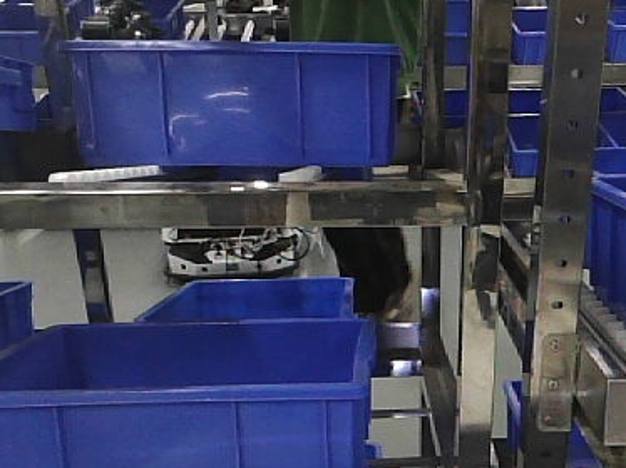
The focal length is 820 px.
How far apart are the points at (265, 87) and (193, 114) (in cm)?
11.0
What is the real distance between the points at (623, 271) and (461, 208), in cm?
33.0
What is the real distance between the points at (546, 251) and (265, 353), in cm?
51.9
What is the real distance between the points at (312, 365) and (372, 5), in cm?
155.3
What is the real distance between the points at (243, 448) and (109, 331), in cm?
43.1
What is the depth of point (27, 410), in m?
0.916
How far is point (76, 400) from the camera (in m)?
0.911
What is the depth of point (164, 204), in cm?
81.2
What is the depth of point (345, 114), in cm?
119.8
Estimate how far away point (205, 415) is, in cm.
91.9
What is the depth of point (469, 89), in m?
0.784
